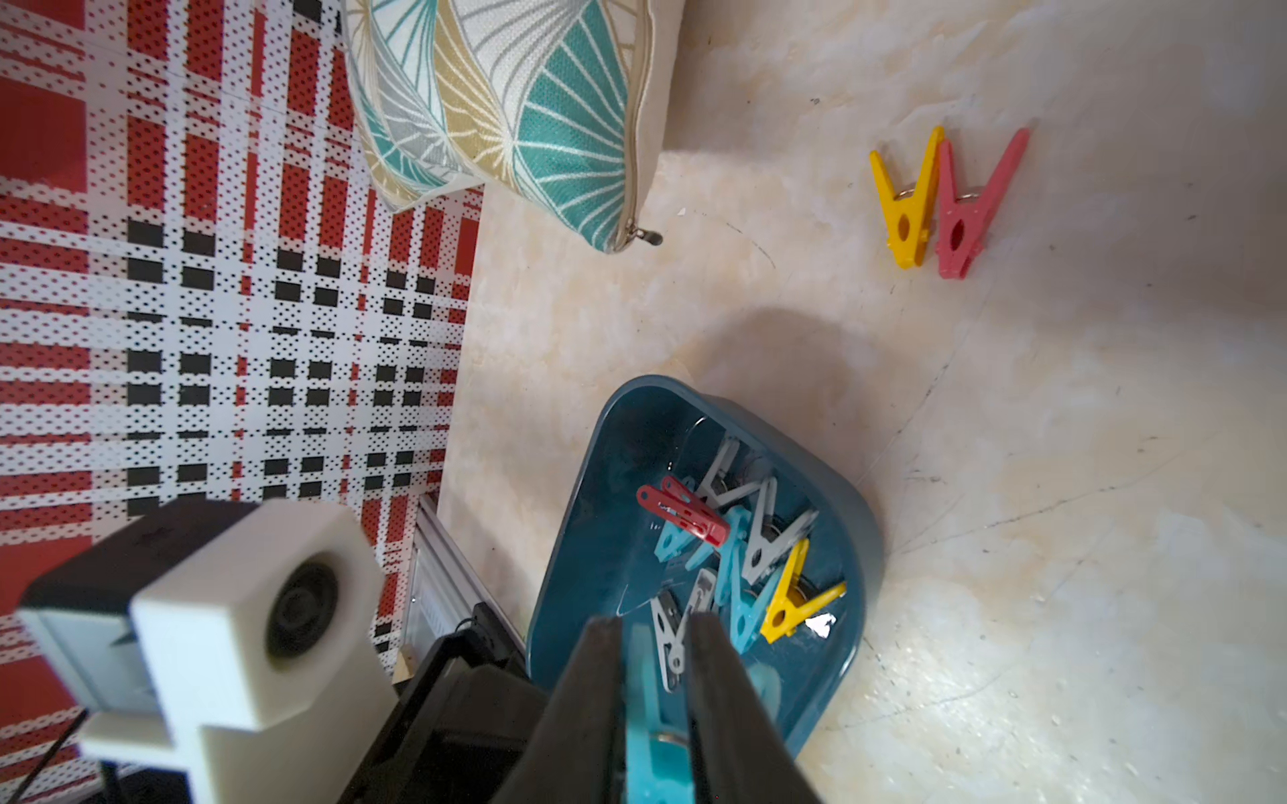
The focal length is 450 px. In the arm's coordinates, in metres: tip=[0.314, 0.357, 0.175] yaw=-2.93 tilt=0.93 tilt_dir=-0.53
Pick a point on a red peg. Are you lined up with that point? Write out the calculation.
Red peg: at (971, 208)
Going straight down, the gripper lands at: (669, 657)
Gap right in the picture ≈ 0.037 m
Gap up in the picture ≈ 0.132 m
Picture right, in the arm's axes = (cos(yaw), sin(yaw)) = (cos(-2.93), sin(-2.93)) = (-0.978, -0.210)
Picture up, in the arm's axes = (-sin(yaw), cos(yaw)) = (0.210, -0.978)
Move = gap right × picture right + gap up × picture up = 0.037 × (-0.978, -0.210) + 0.132 × (0.210, -0.978) = (-0.008, -0.137) m
Goal = tip + move = (0.314, 0.357) + (-0.008, -0.137) = (0.306, 0.220) m
Length of the move = √((-0.008)² + (-0.137)²) = 0.137 m
Lined up (within 0.02 m)? 0.137 ≥ 0.02, so no
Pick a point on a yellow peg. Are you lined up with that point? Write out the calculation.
Yellow peg: at (906, 202)
Going straight down, the gripper lands at: (669, 657)
Gap right in the picture ≈ 0.013 m
Gap up in the picture ≈ 0.143 m
Picture right, in the arm's axes = (cos(yaw), sin(yaw)) = (cos(-2.93), sin(-2.93)) = (-0.978, -0.210)
Picture up, in the arm's axes = (-sin(yaw), cos(yaw)) = (0.210, -0.978)
Move = gap right × picture right + gap up × picture up = 0.013 × (-0.978, -0.210) + 0.143 × (0.210, -0.978) = (0.017, -0.143) m
Goal = tip + move = (0.314, 0.357) + (0.017, -0.143) = (0.331, 0.214) m
Length of the move = √(0.017² + (-0.143)²) = 0.144 m
Lined up (within 0.02 m)? 0.144 ≥ 0.02, so no
